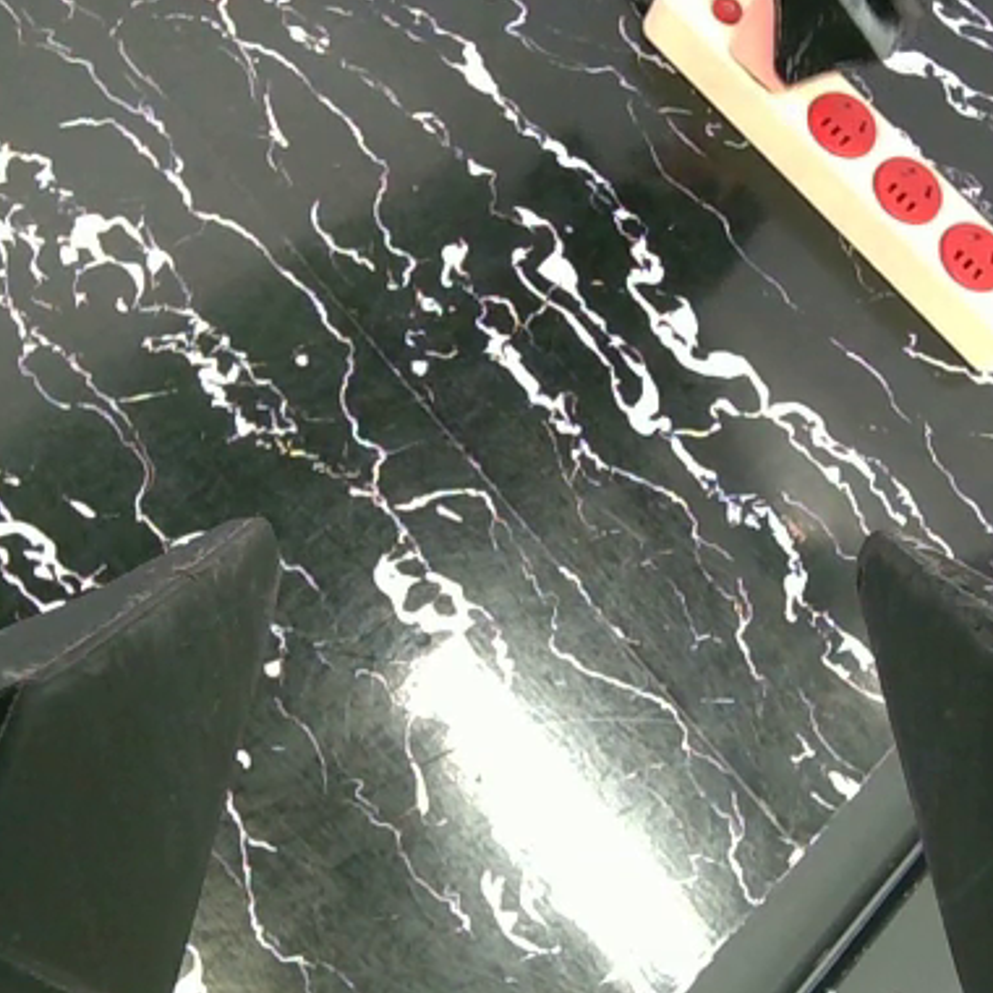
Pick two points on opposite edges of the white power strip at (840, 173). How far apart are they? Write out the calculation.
Real size ≈ 5.2 cm
Edge pixels: (810, 203), (889, 126)
Apparent size = sqrt((889 - 810)^2 + (203 - 126)^2) = 110 px
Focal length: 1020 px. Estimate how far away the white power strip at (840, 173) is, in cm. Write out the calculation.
Distance = focal length * real size / apparent size = 1020 * 5.2 / 110 = 48.2 cm
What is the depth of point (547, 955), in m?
0.379
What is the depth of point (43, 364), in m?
0.399
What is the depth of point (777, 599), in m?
0.443
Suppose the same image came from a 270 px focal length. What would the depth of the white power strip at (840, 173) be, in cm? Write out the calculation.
Distance = focal length * real size / apparent size = 270 * 5.2 / 110 = 12.8 cm
